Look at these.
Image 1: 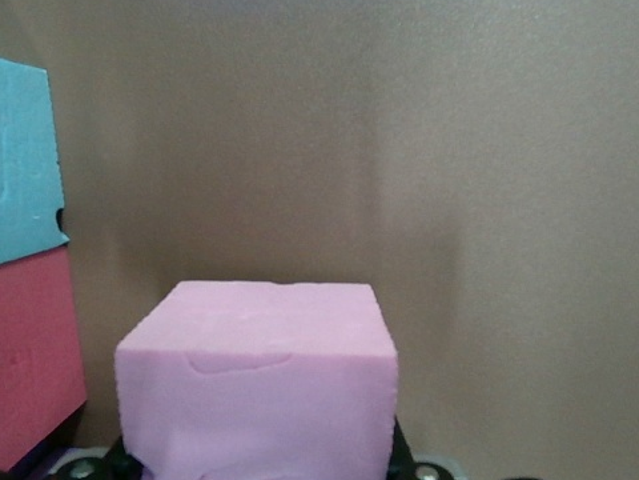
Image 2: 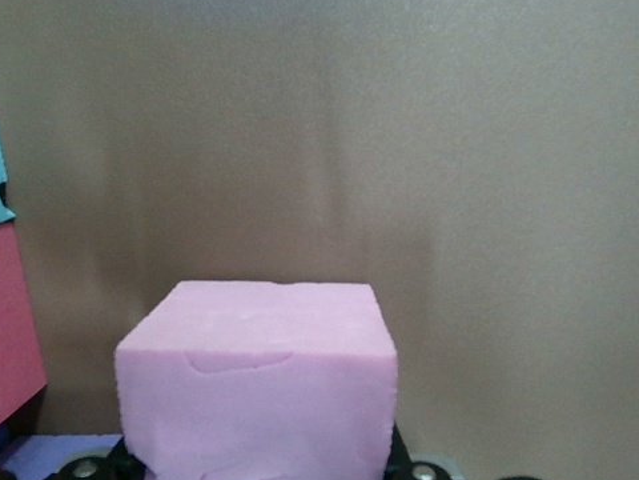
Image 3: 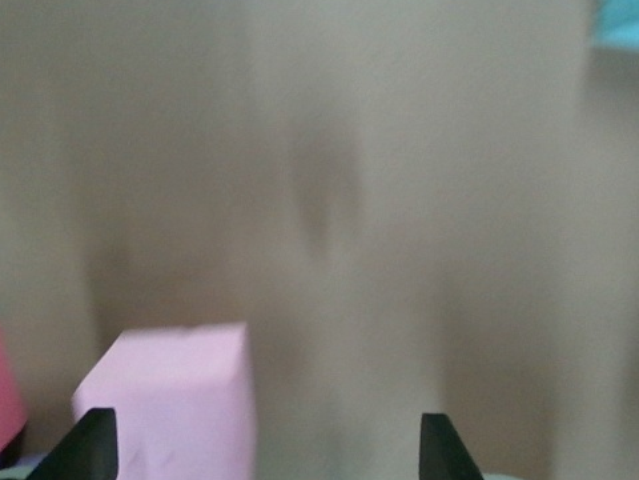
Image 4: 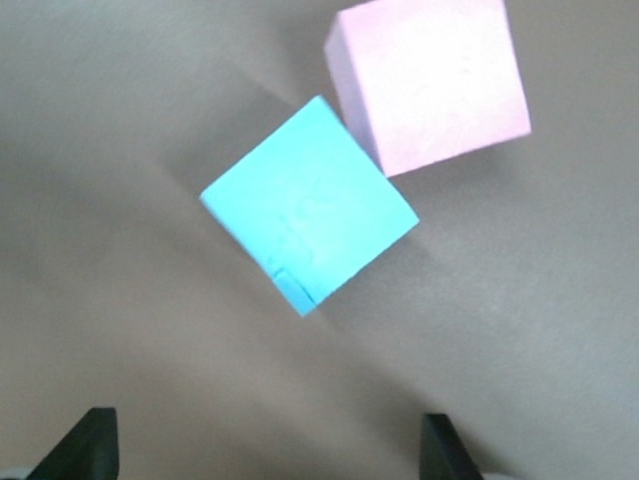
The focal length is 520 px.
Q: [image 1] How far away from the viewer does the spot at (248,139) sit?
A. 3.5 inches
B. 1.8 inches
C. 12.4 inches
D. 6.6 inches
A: D.
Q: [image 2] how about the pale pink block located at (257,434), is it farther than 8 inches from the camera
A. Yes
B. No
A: B.
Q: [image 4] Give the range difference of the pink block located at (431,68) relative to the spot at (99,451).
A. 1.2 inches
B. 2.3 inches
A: B.
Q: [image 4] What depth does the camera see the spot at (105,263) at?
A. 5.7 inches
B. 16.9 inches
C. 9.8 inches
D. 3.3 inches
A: C.
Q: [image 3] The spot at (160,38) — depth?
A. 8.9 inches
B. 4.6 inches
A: A.
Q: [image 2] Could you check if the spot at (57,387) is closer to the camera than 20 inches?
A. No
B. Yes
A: B.
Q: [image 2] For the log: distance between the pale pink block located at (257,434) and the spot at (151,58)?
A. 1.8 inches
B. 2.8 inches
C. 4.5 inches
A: C.
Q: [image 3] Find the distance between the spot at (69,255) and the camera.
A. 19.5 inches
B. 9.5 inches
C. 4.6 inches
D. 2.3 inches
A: B.
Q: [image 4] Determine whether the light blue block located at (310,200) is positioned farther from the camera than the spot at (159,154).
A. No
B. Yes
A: A.
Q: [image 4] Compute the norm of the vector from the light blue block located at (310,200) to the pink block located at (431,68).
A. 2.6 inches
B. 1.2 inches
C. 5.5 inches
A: A.
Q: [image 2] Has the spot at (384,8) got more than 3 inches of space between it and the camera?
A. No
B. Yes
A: B.
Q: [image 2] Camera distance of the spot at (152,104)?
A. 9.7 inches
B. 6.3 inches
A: B.
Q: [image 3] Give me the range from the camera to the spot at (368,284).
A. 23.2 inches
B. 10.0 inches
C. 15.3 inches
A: B.
